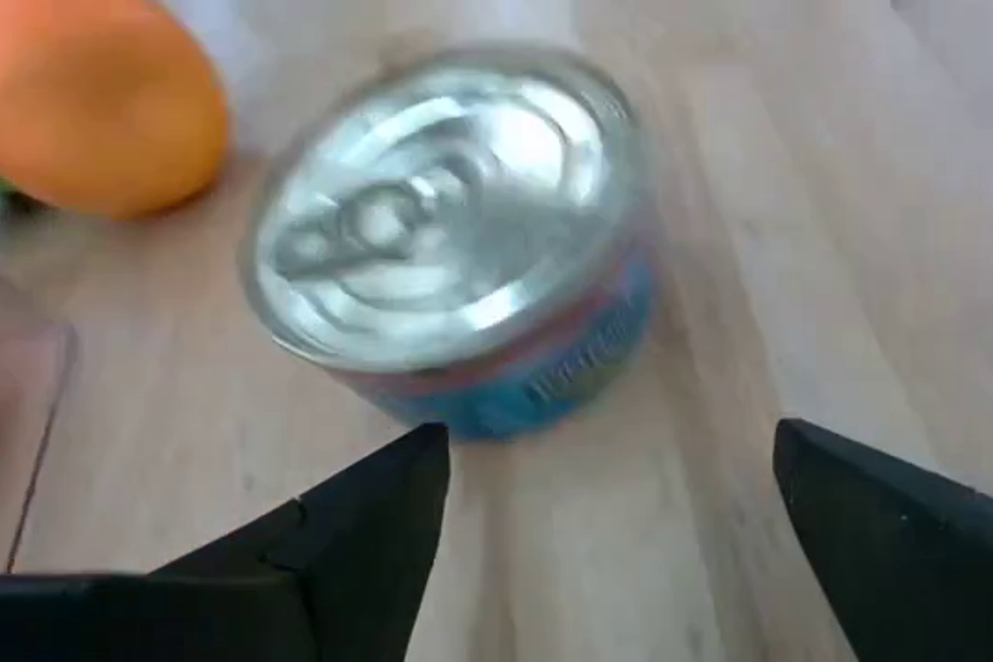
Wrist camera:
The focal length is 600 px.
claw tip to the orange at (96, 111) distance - 17.7 centimeters.
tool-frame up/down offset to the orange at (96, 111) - Up: 5.9 centimeters.
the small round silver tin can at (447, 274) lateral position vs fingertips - Left: 2.9 centimeters.
